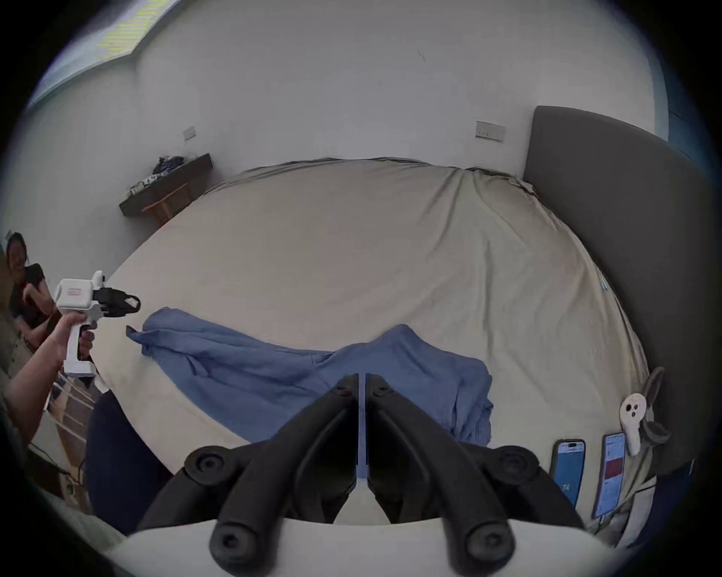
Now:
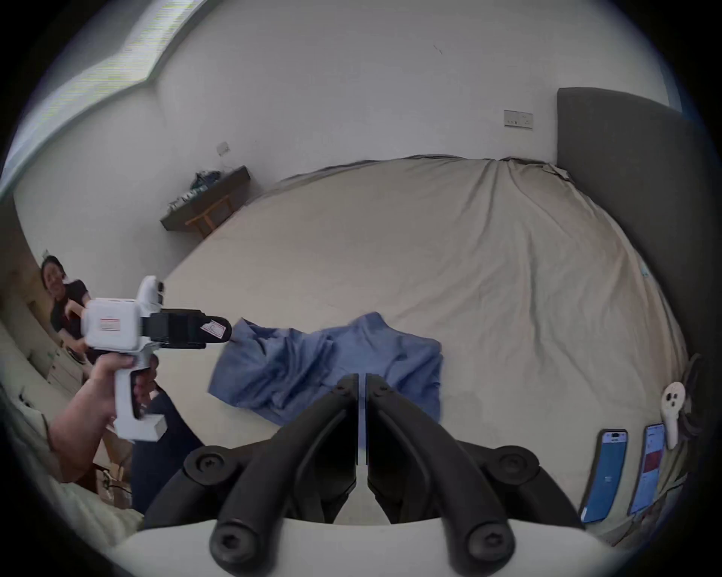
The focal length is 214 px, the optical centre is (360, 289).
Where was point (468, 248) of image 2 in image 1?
[424, 253]
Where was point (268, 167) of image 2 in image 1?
[232, 157]
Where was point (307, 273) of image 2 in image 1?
[257, 271]
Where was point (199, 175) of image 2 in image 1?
[162, 159]
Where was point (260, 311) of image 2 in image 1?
[207, 309]
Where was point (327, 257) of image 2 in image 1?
[279, 255]
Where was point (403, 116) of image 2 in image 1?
[374, 118]
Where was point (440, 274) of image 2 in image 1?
[393, 278]
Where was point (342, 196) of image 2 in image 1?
[302, 192]
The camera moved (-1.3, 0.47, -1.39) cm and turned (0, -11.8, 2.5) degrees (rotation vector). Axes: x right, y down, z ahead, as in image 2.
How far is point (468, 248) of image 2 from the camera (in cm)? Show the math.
Match in image 1: (424, 253)
Lens distortion: too large to triangulate
Depth by eye ~ 45.6 cm
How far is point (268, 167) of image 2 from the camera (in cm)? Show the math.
Match in image 1: (232, 157)
Lens distortion: too large to triangulate
Depth by eye ~ 144.8 cm
